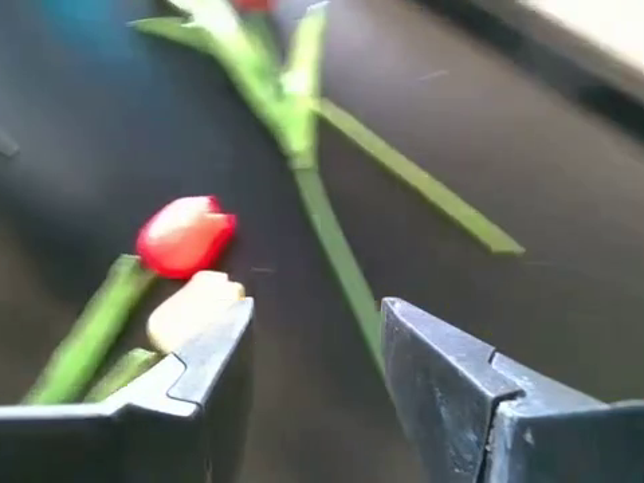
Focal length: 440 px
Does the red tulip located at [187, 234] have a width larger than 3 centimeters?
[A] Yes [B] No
A

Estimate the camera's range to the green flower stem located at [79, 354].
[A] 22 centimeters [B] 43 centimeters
A

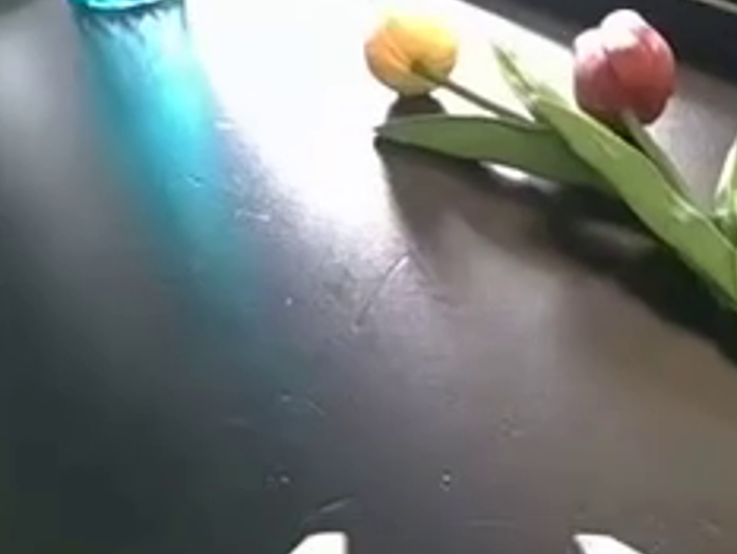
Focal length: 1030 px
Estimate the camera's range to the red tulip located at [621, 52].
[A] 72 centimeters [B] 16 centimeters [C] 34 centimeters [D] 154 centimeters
C

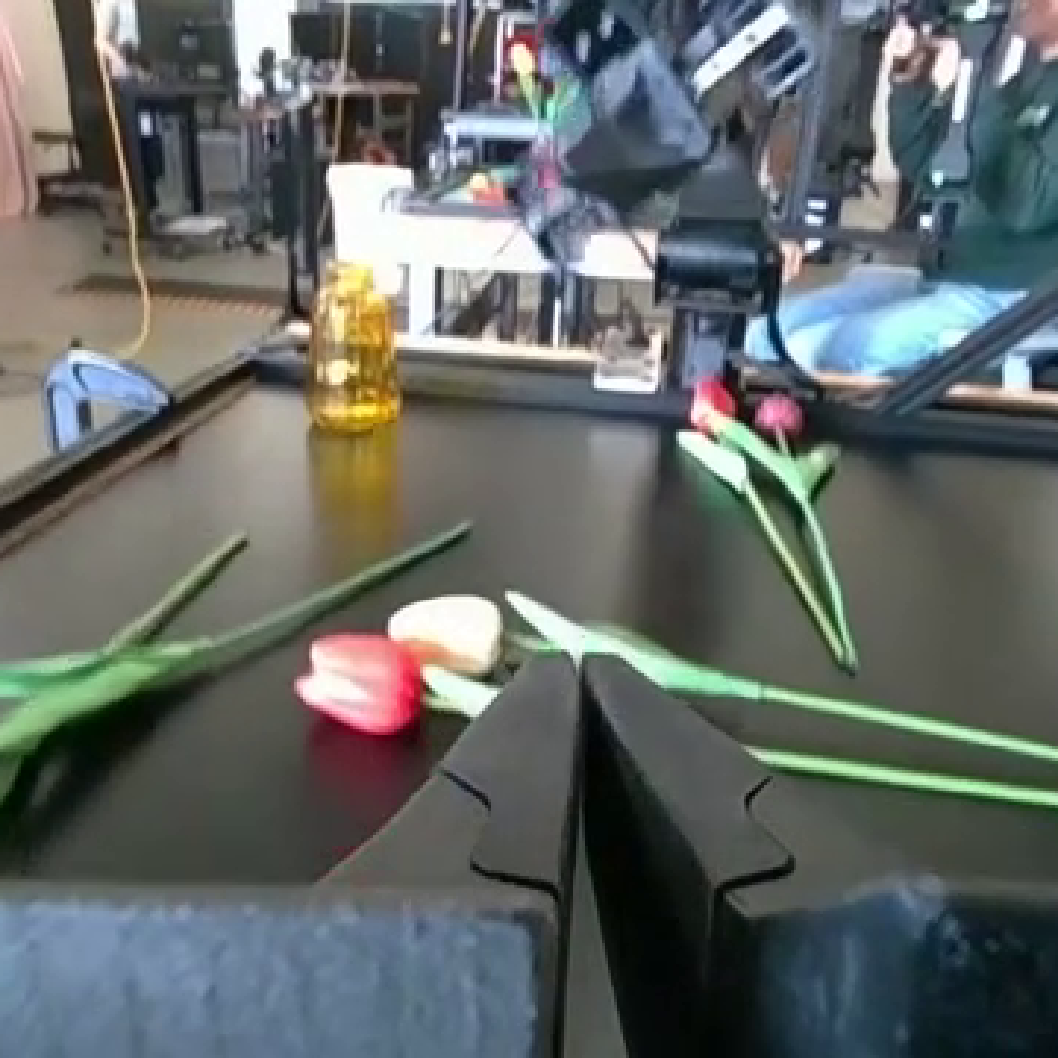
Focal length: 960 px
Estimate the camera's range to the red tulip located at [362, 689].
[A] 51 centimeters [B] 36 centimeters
B

